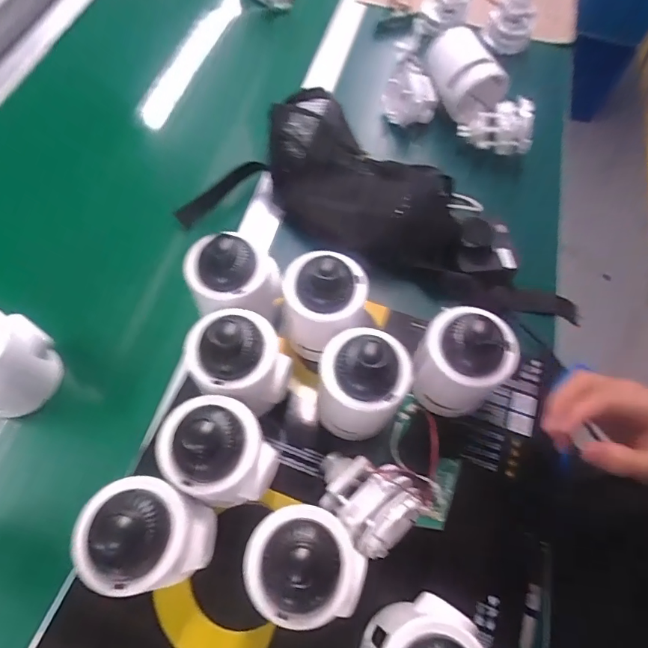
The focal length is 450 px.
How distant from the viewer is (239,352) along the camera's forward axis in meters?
0.362

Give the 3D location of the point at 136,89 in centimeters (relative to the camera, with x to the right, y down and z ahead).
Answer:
(-42.3, -52.9, 101.4)

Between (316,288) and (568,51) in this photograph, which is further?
(568,51)

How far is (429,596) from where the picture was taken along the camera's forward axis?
0.341 meters

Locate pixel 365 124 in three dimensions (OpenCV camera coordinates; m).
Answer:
(0.069, -0.331, 0.747)

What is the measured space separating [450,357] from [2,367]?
37.6cm

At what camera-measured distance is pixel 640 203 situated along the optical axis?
1613mm

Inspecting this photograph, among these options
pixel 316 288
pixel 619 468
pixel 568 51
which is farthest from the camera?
pixel 568 51

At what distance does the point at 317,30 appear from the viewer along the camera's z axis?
754 mm

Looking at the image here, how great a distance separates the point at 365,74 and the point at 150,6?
0.465 m

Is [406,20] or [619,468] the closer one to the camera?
[619,468]

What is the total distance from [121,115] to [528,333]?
101.9cm

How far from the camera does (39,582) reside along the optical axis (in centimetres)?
46.8

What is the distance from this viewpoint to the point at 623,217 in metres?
1.640

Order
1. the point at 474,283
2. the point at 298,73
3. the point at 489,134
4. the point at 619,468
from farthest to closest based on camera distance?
the point at 298,73, the point at 489,134, the point at 474,283, the point at 619,468

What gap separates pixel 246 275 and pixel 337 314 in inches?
3.46

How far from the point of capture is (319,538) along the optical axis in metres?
0.308

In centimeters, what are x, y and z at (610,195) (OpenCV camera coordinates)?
(101.8, -45.5, 159.5)

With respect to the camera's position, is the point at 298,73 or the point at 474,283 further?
the point at 298,73

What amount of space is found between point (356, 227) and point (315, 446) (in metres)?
0.252

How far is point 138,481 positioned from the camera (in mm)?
327

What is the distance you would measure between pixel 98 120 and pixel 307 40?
581mm

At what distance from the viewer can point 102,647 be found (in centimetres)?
35.7
